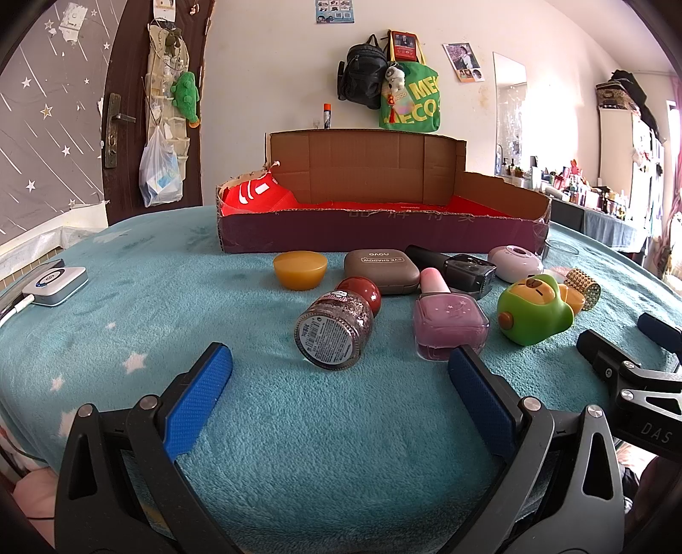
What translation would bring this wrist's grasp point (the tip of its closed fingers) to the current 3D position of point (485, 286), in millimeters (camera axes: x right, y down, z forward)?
(102, -25, 31)

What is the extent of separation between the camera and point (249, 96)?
111.8 centimetres

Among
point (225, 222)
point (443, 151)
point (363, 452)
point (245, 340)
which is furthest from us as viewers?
point (443, 151)

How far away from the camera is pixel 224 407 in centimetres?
8.4

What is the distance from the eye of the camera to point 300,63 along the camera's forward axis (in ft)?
3.47

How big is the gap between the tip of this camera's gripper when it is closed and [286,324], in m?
0.03

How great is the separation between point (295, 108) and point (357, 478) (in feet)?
4.76

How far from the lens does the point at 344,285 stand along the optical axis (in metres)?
0.14

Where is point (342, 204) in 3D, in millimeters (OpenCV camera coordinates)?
(8, -118, 449)

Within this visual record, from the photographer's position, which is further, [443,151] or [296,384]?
[443,151]

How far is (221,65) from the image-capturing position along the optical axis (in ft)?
3.32

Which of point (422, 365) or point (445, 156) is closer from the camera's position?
point (422, 365)

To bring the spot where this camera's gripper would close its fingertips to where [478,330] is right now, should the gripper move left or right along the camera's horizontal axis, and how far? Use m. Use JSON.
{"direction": "right", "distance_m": 0.064}

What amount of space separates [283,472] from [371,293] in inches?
3.74

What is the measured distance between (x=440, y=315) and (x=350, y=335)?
0.04 m

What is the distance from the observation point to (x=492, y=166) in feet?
4.40

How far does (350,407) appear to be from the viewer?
8.9 centimetres

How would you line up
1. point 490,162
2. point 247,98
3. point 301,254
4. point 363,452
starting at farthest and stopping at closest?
point 490,162 → point 247,98 → point 301,254 → point 363,452

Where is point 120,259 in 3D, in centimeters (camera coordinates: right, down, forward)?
(-24.8, -1.4, 22.4)

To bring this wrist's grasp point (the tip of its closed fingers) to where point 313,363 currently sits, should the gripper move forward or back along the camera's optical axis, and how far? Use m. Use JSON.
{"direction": "back", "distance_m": 0.021}

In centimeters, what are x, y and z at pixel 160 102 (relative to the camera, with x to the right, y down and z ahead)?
(-70.0, -66.6, 69.6)

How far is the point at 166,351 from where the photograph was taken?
108 millimetres

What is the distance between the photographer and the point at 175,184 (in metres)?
0.82

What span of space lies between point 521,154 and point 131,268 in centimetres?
196.0

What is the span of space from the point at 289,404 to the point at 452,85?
65.95 inches

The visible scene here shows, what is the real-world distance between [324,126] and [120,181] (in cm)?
93.0

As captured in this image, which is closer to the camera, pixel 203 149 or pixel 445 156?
pixel 445 156
